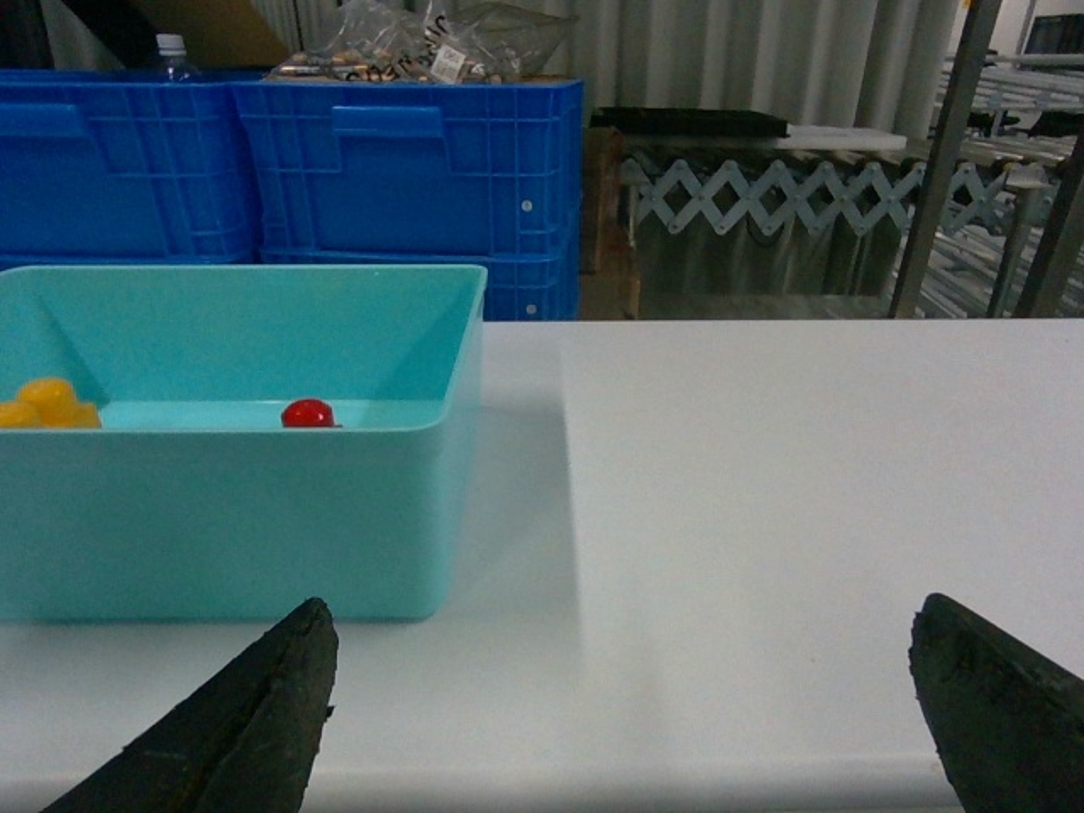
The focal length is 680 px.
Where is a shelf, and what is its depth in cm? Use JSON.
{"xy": [949, 153], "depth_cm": 127.2}
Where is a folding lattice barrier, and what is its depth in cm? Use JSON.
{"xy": [779, 197], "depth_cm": 158.6}
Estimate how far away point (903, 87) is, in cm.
211.1
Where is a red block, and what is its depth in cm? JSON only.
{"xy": [307, 414], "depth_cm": 35.8}
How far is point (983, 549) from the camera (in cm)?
36.4
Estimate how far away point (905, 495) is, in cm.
40.9
